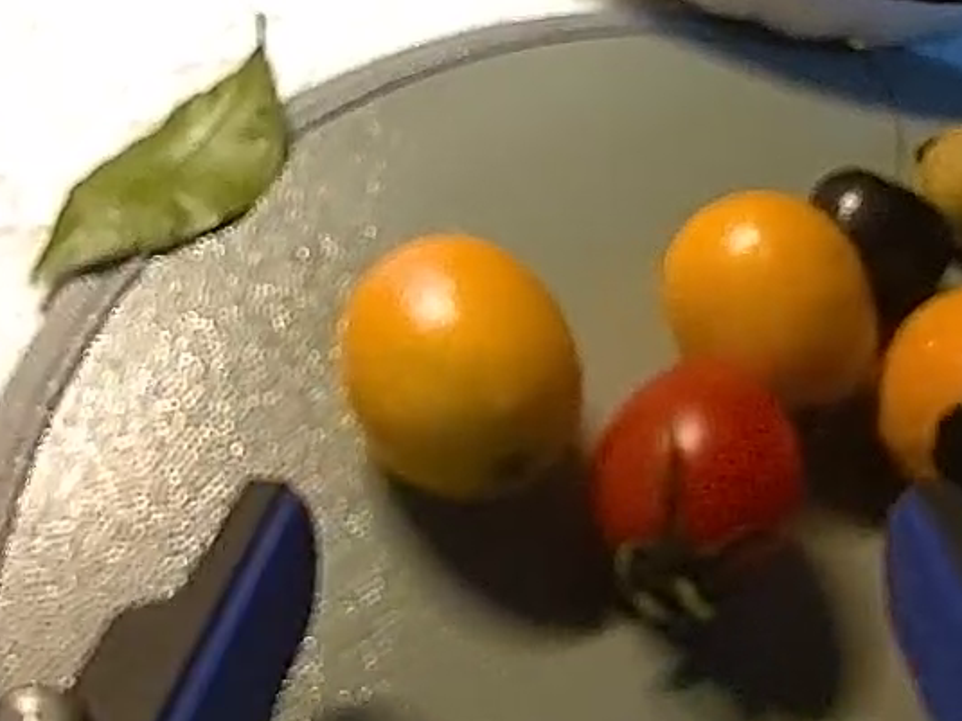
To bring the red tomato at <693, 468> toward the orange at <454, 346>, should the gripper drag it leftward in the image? yes
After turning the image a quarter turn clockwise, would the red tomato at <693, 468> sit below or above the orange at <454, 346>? below
